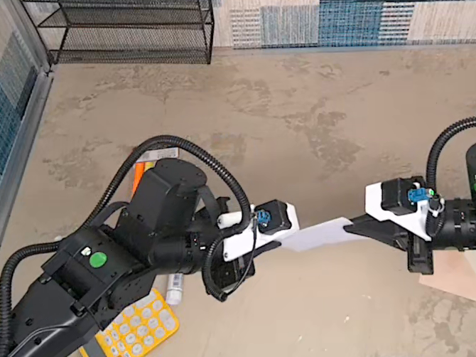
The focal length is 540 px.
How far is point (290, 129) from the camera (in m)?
1.087
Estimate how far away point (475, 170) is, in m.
0.547
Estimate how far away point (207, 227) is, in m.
0.611
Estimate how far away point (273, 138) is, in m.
1.078
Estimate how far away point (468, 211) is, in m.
0.600
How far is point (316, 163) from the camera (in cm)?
104.7
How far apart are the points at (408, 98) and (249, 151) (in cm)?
36.2
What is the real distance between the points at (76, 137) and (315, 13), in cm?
56.7
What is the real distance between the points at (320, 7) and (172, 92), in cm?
37.2
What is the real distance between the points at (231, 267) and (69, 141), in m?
0.613
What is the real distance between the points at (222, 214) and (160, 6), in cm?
65.7
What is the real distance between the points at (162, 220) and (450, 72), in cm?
82.7
